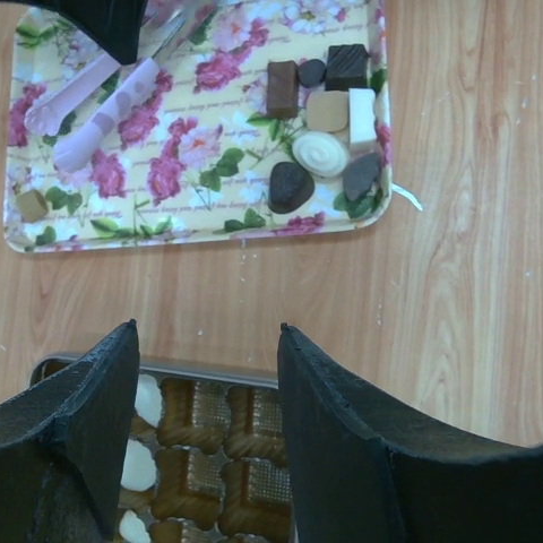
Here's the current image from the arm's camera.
For the shortest reach from an image edge to the tan cube at (33, 204), should the arm enter from the right or left edge? left
Reading the picture downward from its upper edge, which comes last, the chocolate at (321, 112) or the tan cube at (33, 204)? the tan cube
If the image is cropped to the columns between its right edge and the chocolate at (321, 112)'s center, is the tan cube at (33, 204)'s center inside the crop? no
If the gripper closed right now aiming at the chocolate at (321, 112), on which side of the gripper, from the camera's view, would the chocolate at (321, 112) be left behind, right or left? right
